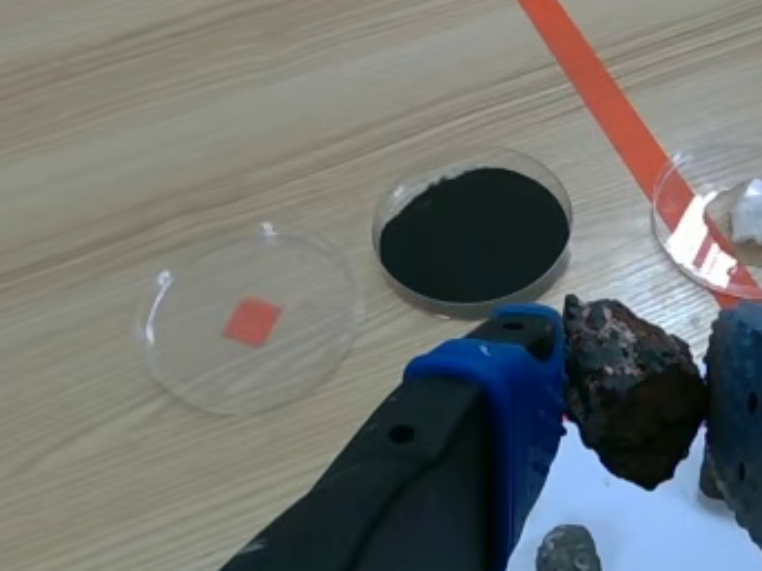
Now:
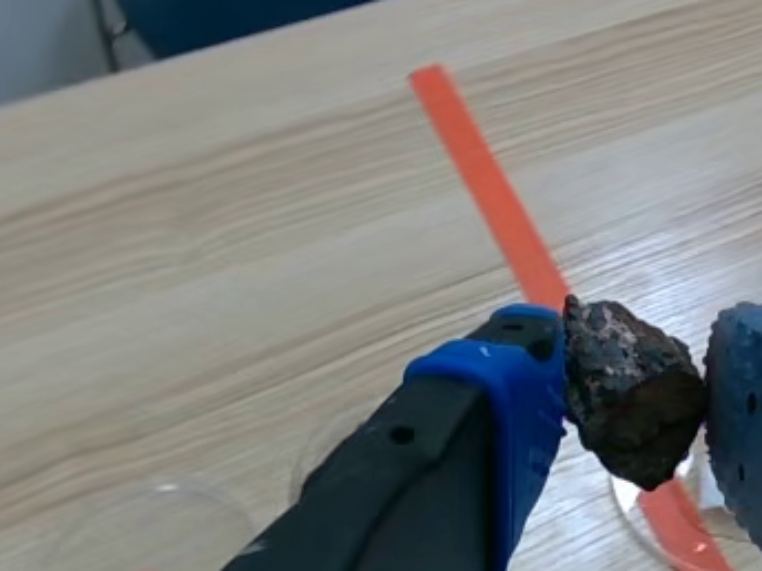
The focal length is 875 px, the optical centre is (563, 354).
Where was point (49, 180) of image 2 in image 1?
[152, 9]
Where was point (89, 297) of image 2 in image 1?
[192, 96]
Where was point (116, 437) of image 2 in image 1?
[220, 198]
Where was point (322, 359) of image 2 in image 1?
[396, 137]
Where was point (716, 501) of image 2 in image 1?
[747, 233]
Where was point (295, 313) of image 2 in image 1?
[371, 103]
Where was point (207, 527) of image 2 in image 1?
[301, 263]
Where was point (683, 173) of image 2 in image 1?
out of view
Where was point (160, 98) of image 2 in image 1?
out of view
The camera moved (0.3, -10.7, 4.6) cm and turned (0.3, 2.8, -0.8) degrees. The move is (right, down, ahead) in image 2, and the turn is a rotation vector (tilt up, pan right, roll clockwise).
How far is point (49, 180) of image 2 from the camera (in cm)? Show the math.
Same point in image 1: (152, 9)
Lens distortion: small
With the camera's turn undone = (152, 9) rotated by (-0.3, -2.8, 0.8) degrees = (104, 0)
Disparity in y = 0 - 180 = -180 px
Pixels from centre = 0 - 354 = -354 px
Depth = (focal length · move down - pixels from centre · move ahead) / disparity = (875 · (-10.7) - (-354) · 4.6) / (-180) = (-9362.5 - (-1628.4)) / (-180) = -7734.1 / (-180) = 43.0 cm
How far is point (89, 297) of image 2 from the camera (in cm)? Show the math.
Same point in image 1: (192, 96)
Lens distortion: small
With the camera's turn undone = (192, 96) rotated by (-0.3, -2.8, 0.8) degrees = (145, 90)
Disparity in y = 90 - 297 = -207 px
Pixels from centre = 90 - 354 = -264 px
Depth = (focal length · move down - pixels from centre · move ahead) / disparity = (875 · (-10.7) - (-264) · 4.6) / (-207) = (-9362.5 - (-1214.4)) / (-207) = -8148.1 / (-207) = 39.4 cm
